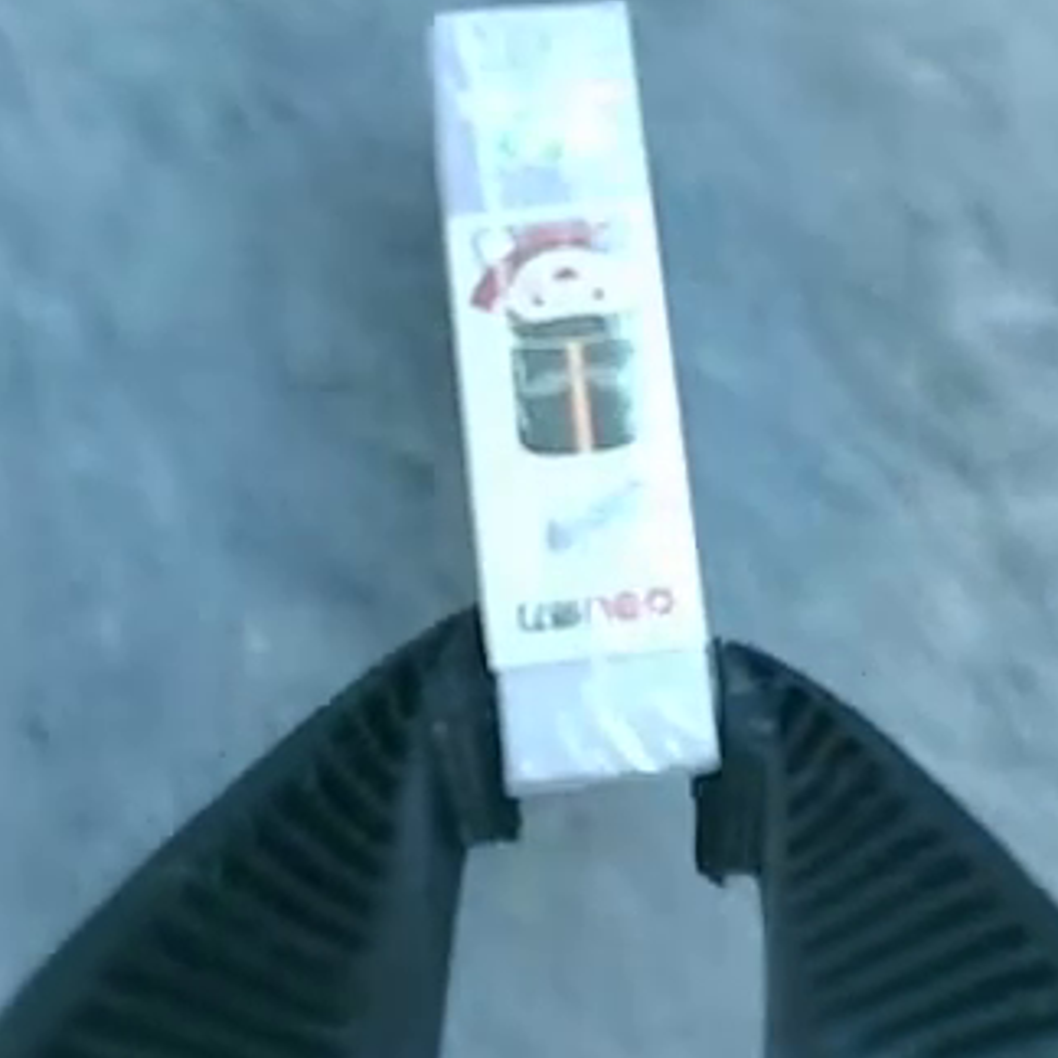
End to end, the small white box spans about 6.0 cm.
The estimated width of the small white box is 1.6 cm.
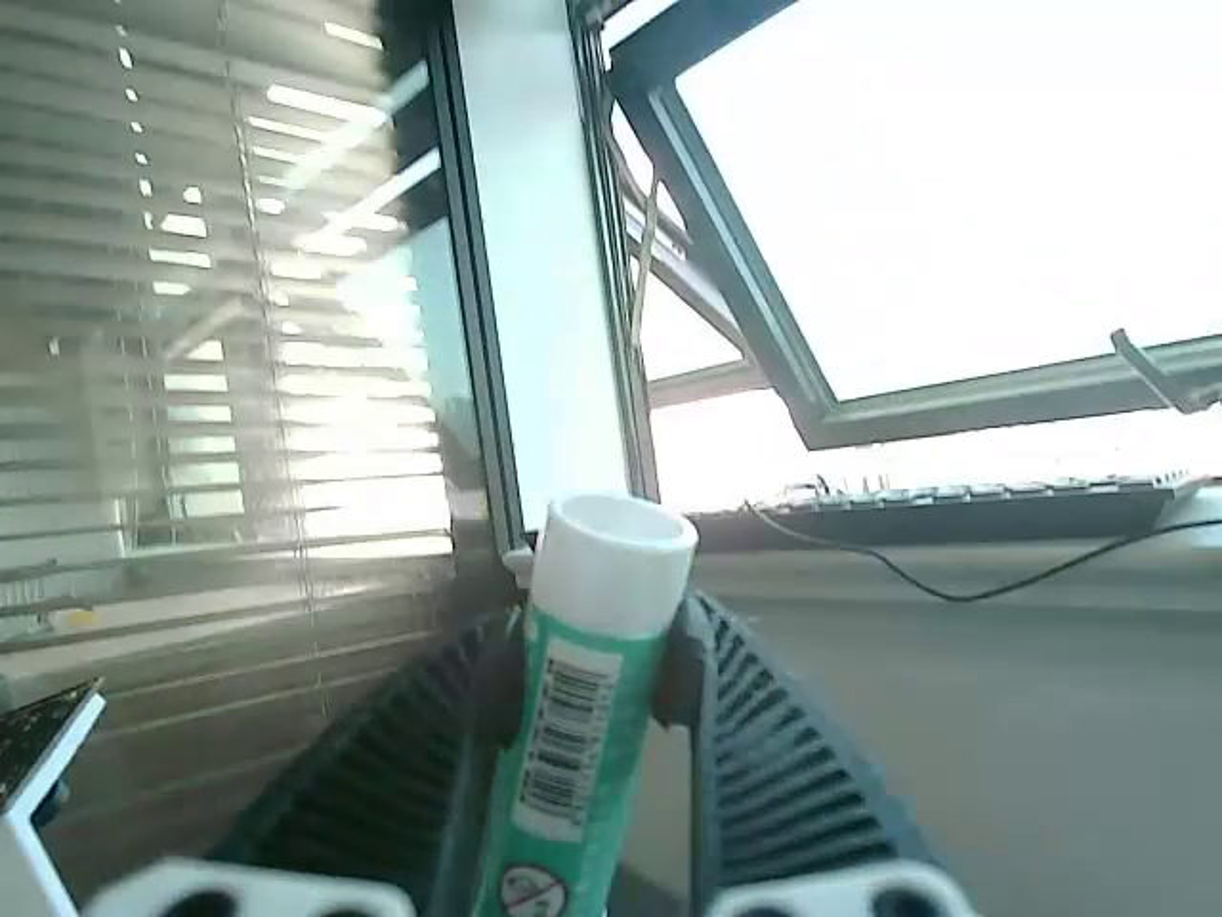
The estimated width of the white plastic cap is 2.1 cm.
